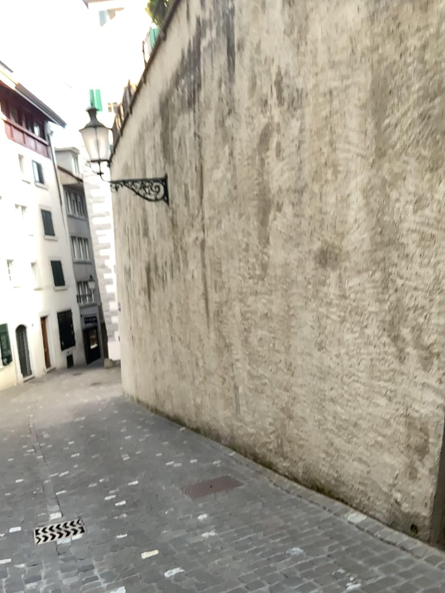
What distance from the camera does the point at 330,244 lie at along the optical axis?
385 cm

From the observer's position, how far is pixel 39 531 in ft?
14.6

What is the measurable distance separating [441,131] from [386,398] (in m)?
1.48

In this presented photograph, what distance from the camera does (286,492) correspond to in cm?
462

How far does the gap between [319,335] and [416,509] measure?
137 centimetres

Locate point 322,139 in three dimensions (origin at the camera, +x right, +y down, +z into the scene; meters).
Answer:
(0.66, -1.03, 3.87)

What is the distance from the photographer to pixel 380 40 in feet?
10.4

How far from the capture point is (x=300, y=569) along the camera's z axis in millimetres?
3046

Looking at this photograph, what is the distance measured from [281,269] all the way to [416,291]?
1.76 m

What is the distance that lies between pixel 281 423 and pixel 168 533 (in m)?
1.39

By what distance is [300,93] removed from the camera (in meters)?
4.16

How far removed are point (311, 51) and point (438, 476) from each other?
2.80 metres

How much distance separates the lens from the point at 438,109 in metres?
2.76

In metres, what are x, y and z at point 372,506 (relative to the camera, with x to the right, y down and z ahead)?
(0.90, 1.27, 3.53)

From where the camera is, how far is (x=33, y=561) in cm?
386

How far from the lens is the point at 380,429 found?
134 inches

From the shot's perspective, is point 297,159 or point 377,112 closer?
point 377,112

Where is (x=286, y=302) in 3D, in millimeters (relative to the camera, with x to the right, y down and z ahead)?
(506, 46, 4608)

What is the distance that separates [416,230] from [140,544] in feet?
8.66
